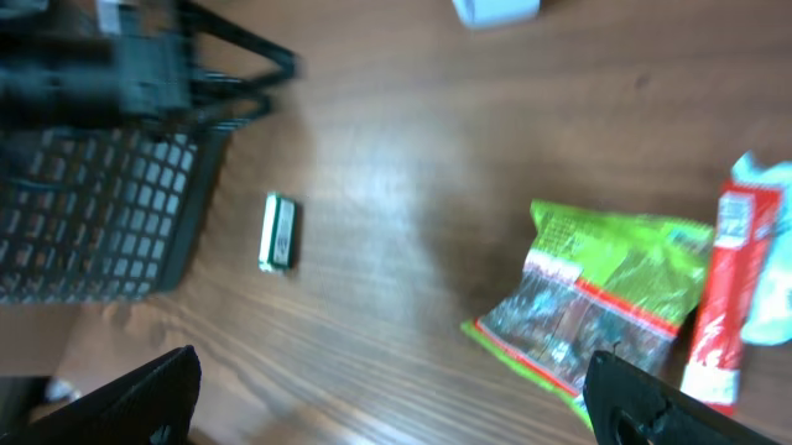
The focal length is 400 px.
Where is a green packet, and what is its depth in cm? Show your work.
Location: (606, 296)
Opposite edges: (539, 384), (636, 215)
Span in the image = √((636 - 539)² + (384 - 215)²) = 195 px
Real span ≈ 15.7 cm
Distance = focal length × real span / span in the image = 400 × 15.7 / 195 = 32.2 cm
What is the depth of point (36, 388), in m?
0.836
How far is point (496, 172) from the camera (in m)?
0.403
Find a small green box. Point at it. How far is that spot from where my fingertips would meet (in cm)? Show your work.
Where the fingertips would meet: at (391, 368), depth ≈ 9.5 cm
Small green box: at (276, 252), depth ≈ 50.3 cm
Forward = object depth - fingertip depth = 50.3 - 9.5 = 40.8 cm
Right of the fingertips ≈ -14.4 cm
Down from the fingertips ≈ 0.4 cm
Distance = √(forward² + right² + down²) = √(40.8² + (-14.4)² + 0.4²) = 43.3 cm
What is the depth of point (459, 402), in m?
0.366
